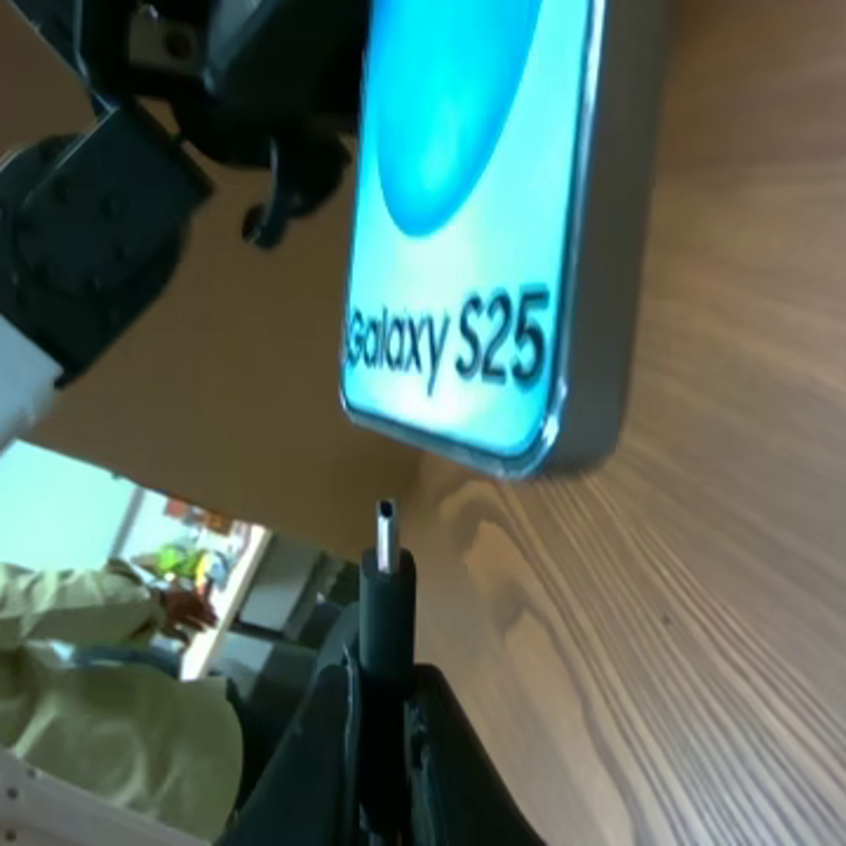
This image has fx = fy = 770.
Estimate the left/right move needed to align the gripper with the phone seen at <511, 95>. Give it in centimeters. 1.3 right
what's the forward distance to the phone seen at <511, 95> from the fingertips along the gripper's pointing direction
Give it in centimeters. Number only. 1.0
Going by the picture from the wrist, should the gripper shift up or shift down to point at the phone seen at <511, 95>? up
